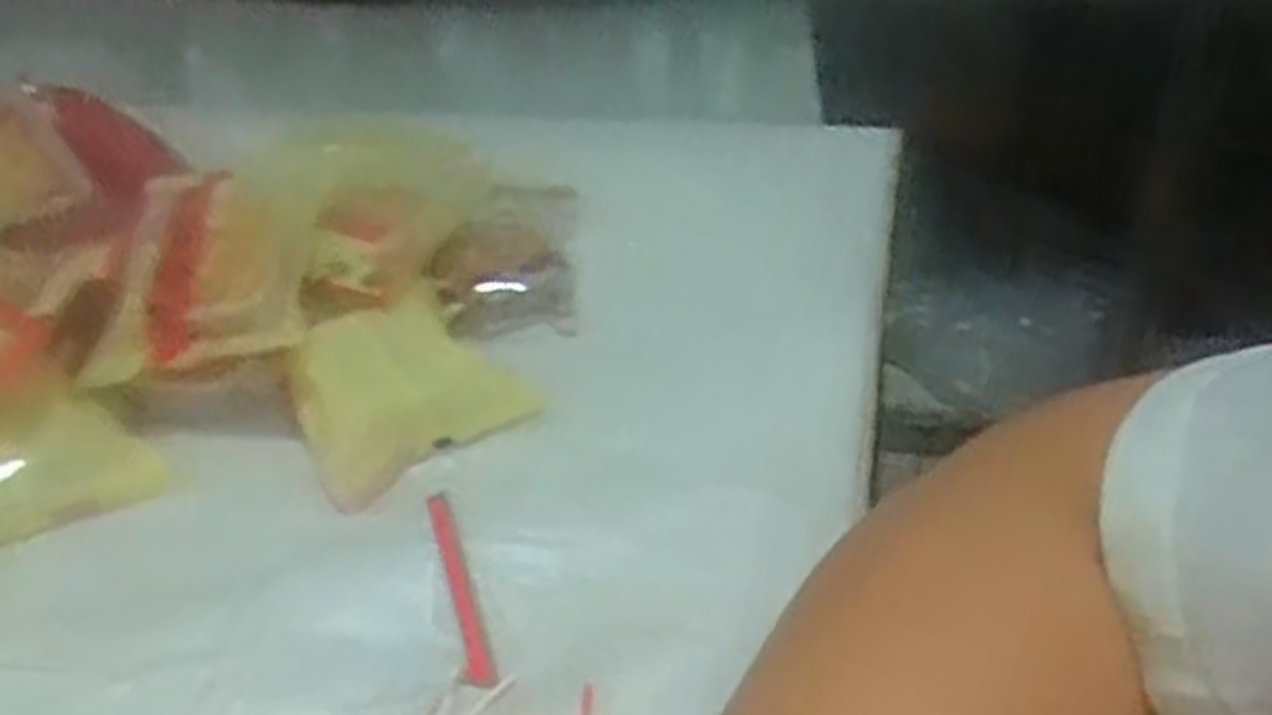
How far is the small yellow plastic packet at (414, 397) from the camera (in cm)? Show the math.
Endpoints: (329, 499), (534, 389)
Actual size ≈ 11.1 cm
Apparent size = √((534 - 329)² + (499 - 389)²) = 233 px
Focal length ≈ 1270 px
Distance from the camera = focal length × actual size / apparent size = 1270 × 11.1 / 233 = 60.5 cm
